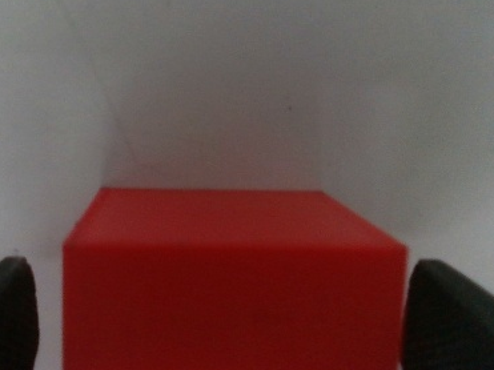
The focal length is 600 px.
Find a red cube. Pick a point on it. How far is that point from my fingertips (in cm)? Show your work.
Where the fingertips would meet: pixel (217, 309), depth ≈ 11.9 cm
Red cube: pixel (232, 285), depth ≈ 9.6 cm
Ahead = object depth - fingertip depth = 9.6 - 11.9 = -2.3 cm
Right of the fingertips ≈ 0.1 cm
Down from the fingertips ≈ -1.0 cm
Distance = √(ahead² + right² + down²) = √((-2.3)² + 0.1² + (-1.0)²) = 2.5 cm
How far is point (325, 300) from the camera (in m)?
0.098
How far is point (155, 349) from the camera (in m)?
0.097
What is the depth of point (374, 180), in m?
0.138
